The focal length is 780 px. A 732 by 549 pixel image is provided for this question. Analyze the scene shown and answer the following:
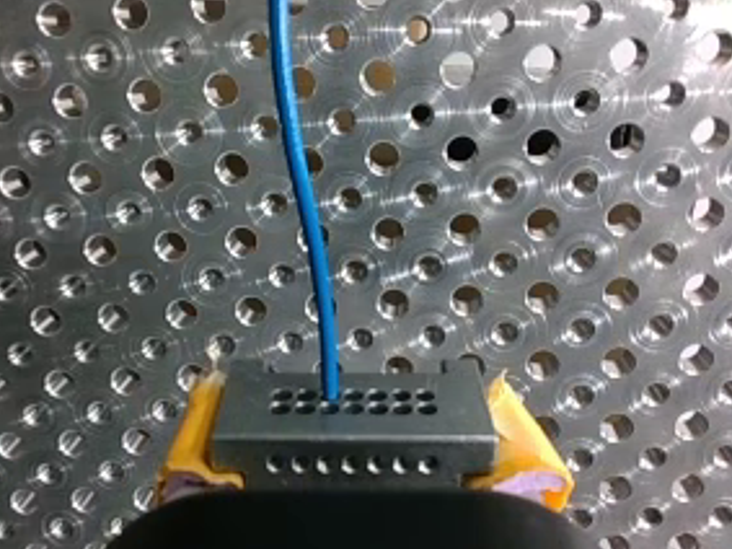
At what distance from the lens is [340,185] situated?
0.671 ft

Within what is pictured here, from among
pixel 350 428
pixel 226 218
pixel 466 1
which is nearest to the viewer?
pixel 350 428

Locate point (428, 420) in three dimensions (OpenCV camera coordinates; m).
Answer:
(0.009, 0.020, 0.108)

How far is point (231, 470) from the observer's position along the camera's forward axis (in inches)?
4.19

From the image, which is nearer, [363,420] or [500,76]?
[363,420]

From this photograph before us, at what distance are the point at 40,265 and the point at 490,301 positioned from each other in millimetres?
126

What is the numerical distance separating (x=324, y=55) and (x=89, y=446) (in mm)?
136

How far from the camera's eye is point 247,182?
20.6 centimetres

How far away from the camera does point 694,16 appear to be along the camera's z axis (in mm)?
187

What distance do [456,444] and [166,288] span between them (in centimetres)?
13.3

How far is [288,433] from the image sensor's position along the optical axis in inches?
4.12

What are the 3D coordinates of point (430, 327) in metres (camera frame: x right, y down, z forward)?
(0.018, 0.015, 0.216)

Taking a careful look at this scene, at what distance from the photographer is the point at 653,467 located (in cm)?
22.5

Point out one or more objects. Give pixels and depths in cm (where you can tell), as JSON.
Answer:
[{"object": "connector", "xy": [355, 431], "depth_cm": 10.6}, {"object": "blue cable", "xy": [309, 198]}]

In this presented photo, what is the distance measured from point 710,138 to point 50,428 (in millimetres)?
201

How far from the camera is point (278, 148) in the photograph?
0.665ft

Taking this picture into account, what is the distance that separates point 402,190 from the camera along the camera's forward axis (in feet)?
0.670
